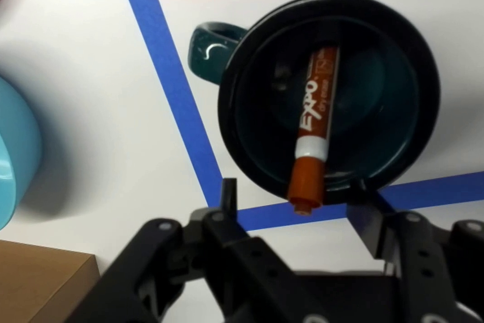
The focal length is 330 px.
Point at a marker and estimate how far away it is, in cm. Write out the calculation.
Position in the image: (318, 101)
Edge pixels: (298, 128), (329, 131)
Apparent size = sqrt((329 - 298)^2 + (131 - 128)^2) = 31 px
Actual size: about 1.6 cm
Depth = focal length * actual size / apparent size = 330 * 1.6 / 31 = 17.0 cm
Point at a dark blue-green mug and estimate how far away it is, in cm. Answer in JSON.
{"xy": [428, 82], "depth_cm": 14.4}
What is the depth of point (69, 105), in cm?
30.4
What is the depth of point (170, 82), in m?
0.271
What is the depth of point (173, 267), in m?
0.113
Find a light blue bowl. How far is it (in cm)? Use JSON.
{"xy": [20, 146], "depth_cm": 27.6}
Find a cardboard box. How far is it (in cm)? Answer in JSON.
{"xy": [5, 287], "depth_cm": 33.6}
